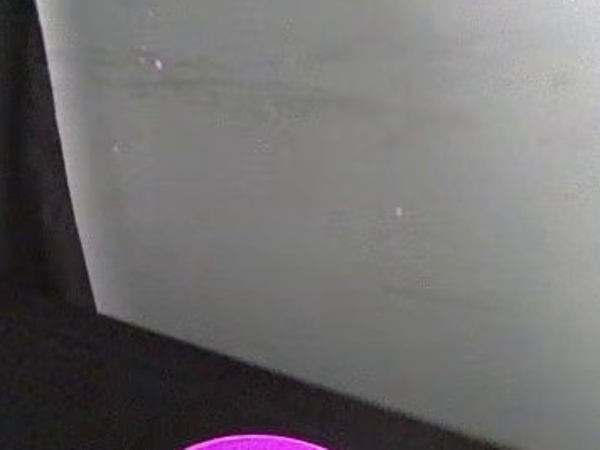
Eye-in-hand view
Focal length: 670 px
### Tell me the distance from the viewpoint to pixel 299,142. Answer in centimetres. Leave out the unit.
74.9

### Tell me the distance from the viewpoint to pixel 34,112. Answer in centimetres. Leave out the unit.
80.5

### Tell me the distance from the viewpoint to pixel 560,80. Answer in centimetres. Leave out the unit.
61.1

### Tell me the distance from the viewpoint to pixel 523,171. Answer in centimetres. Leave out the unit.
64.4

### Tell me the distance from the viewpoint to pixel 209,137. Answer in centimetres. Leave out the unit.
80.8

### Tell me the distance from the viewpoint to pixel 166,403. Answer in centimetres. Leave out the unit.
42.6

